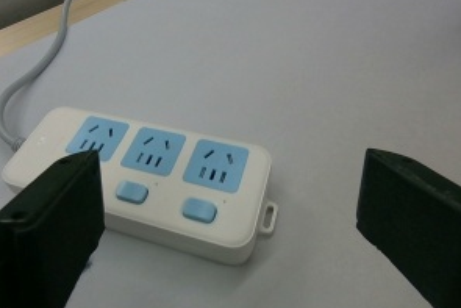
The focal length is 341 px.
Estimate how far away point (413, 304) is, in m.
0.18
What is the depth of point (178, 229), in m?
0.19
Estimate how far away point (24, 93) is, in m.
0.31
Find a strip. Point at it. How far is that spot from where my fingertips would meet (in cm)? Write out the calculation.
Where the fingertips would meet: at (233, 166), depth ≈ 11.4 cm
Strip: at (142, 180), depth ≈ 20.7 cm
Ahead = object depth − fingertip depth = 20.7 − 11.4 = 9.3 cm
Right of the fingertips ≈ -4.7 cm
Down from the fingertips ≈ 1.5 cm
Straight-line distance = √(ahead² + right² + down²) = √(9.3² + (-4.7)² + 1.5²) = 10.5 cm
